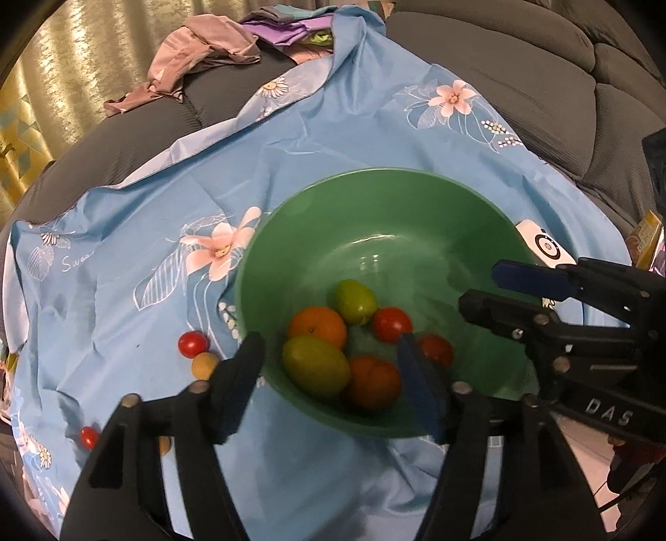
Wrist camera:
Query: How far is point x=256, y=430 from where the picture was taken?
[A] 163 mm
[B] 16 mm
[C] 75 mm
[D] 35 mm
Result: A
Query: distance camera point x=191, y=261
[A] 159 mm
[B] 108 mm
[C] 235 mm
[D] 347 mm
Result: C
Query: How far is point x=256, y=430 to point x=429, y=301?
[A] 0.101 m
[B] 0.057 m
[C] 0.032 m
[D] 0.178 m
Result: D
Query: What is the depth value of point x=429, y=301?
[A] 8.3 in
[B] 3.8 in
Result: A
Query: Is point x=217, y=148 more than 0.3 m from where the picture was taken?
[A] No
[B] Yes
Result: B
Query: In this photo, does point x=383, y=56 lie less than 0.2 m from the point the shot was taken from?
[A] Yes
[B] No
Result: B
